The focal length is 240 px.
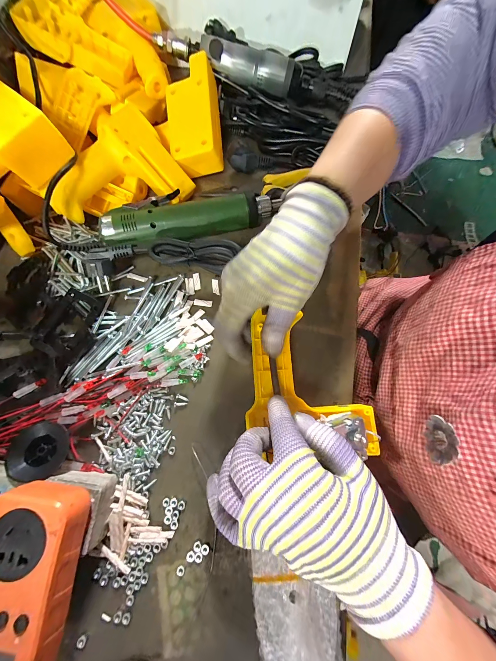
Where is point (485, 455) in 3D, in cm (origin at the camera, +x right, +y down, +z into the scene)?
(15.5, 8.1, 15.5)

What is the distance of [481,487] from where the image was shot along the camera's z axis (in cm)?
15.8

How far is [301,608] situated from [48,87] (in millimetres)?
553

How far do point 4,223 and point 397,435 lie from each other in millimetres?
476

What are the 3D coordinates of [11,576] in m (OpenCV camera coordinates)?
(-0.159, 0.166, 0.160)

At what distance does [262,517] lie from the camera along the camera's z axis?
15.5 cm

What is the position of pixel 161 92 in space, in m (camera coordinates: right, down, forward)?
(-0.113, -0.313, 0.312)

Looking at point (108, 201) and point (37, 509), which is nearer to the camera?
point (37, 509)

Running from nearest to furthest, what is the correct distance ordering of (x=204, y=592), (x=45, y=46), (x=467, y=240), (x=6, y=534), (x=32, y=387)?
1. (x=6, y=534)
2. (x=204, y=592)
3. (x=32, y=387)
4. (x=45, y=46)
5. (x=467, y=240)

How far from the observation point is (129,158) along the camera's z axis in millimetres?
281

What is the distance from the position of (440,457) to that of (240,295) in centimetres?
19.4

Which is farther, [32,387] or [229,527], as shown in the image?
[32,387]

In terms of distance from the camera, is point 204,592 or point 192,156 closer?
point 204,592

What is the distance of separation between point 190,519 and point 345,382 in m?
0.203

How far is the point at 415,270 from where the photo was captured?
125.0 cm

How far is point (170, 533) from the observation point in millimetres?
219

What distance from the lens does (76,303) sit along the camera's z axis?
0.284 m

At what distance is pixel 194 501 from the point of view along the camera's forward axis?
22.8 centimetres

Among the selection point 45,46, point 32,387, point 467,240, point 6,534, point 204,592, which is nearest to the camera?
point 6,534

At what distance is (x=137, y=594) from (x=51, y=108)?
505mm

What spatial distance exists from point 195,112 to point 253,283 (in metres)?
0.270

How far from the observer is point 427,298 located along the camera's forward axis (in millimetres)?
231

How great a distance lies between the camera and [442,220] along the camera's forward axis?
1324mm
